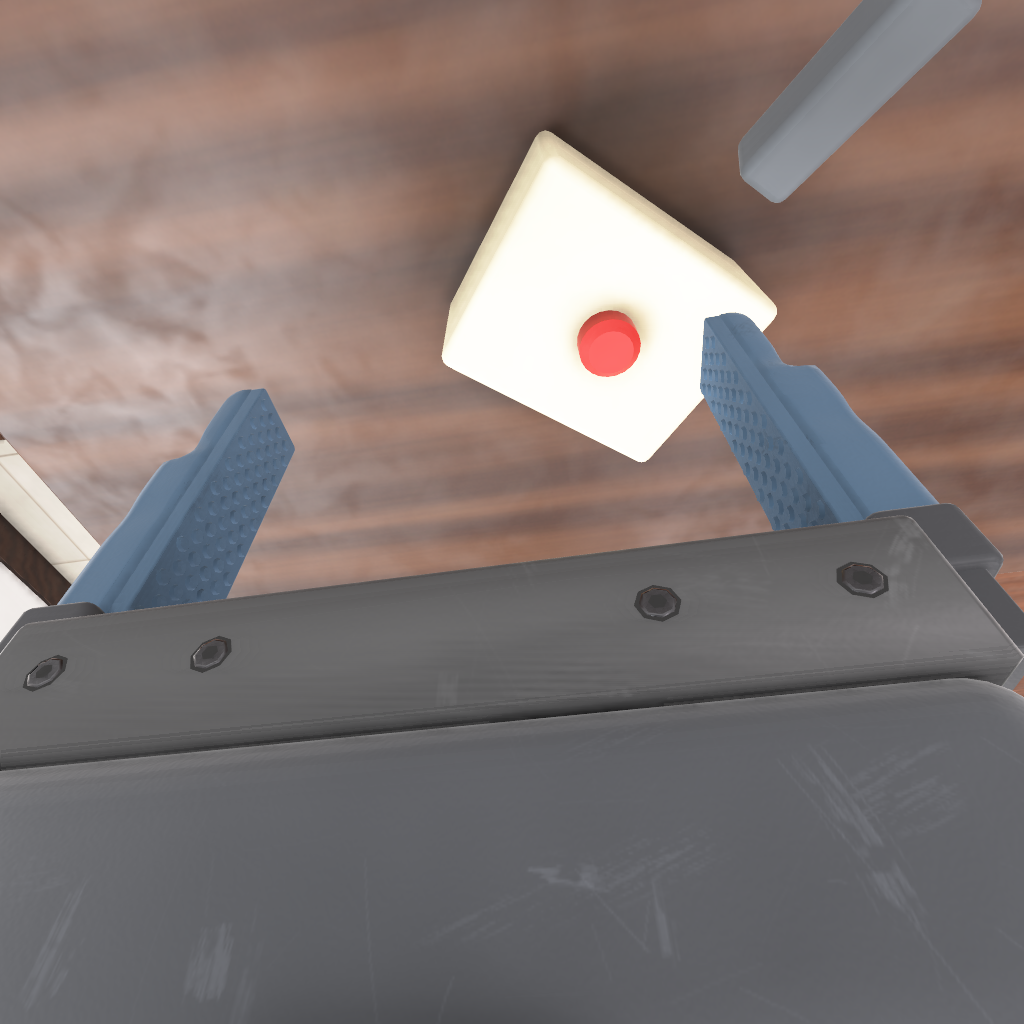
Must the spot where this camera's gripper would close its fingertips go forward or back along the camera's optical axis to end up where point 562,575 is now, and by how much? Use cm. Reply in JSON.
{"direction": "back", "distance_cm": 8.3}

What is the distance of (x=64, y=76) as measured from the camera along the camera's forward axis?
0.662 feet

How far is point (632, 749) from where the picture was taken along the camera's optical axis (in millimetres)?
49

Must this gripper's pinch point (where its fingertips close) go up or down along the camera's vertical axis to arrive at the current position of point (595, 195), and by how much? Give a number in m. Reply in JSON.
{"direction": "up", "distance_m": 0.067}

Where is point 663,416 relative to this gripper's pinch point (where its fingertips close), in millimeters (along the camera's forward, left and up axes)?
(84, -69, 7)

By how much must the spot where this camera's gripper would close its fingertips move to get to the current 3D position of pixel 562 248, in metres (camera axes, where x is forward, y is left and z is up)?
(0.041, -0.024, 0.055)

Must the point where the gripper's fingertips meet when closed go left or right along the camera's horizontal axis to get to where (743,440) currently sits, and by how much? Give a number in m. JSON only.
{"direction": "right", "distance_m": 0.056}

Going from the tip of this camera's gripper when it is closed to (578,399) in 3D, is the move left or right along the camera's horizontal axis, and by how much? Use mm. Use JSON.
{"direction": "right", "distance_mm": 34}

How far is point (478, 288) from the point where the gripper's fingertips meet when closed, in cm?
6.9

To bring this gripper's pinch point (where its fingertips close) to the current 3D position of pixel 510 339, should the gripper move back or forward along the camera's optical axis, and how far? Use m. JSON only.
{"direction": "forward", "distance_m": 0.062}

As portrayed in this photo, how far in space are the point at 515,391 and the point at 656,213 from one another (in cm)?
8.2

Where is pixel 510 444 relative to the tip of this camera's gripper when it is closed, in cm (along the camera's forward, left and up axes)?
(15.8, -0.6, 0.4)

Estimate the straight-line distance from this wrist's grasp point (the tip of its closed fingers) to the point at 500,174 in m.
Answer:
0.125

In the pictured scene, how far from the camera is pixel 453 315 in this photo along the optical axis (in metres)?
0.229

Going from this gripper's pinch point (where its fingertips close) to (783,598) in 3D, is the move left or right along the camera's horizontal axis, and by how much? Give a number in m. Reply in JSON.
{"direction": "right", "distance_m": 0.035}

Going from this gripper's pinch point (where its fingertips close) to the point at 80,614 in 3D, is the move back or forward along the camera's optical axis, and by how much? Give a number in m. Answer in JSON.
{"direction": "back", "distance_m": 0.061}

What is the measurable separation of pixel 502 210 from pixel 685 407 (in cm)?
10.4

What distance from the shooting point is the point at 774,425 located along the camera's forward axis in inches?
4.02

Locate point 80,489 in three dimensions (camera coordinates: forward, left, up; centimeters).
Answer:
(32.3, 24.3, 1.3)

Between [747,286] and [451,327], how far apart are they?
4.28 inches
